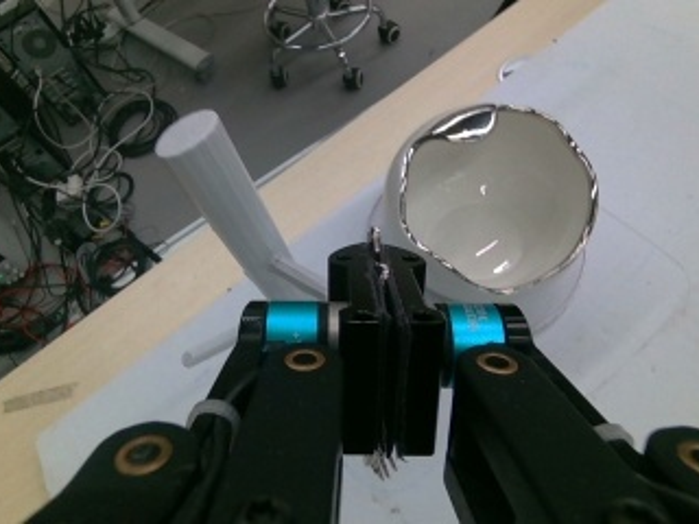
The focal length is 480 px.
Find the depth of pixel (271, 149).
Answer: approximately 53.3 inches
Tell me how far into the scene pixel (151, 319) sits, measured from the camera.
Answer: approximately 16.5 inches
Under 40 inches from the camera, pixel (243, 36)?
Answer: no
Pixel (606, 450) and pixel (634, 402): which is further from the camera?
Answer: pixel (634, 402)
Give the depth of pixel (601, 105) relative to the camera.
Answer: approximately 17.2 inches
Pixel (496, 276) is how far from the camera?
Answer: approximately 14.4 inches
